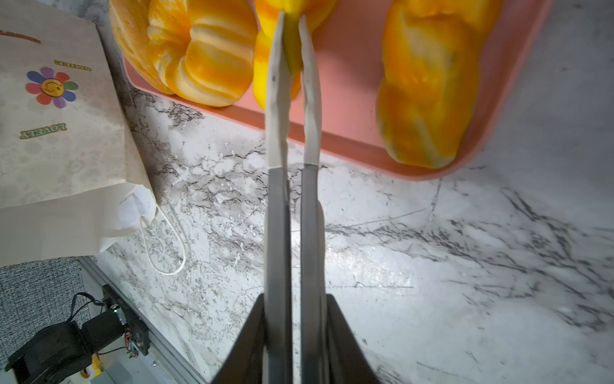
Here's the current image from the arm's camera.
Suppose a half-photo thumbnail must exclude the yellow pastry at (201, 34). Which half, right or left, should it show? Format: JSON Answer: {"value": "right"}
If I add a logo on one half, which half keeps it off the yellow pastry, left or right? Format: JSON Answer: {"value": "right"}
If the white paper bag at (58, 95) were shoved to the left across the picture, would it head toward the edge or the middle? Format: JSON Answer: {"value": "the edge"}
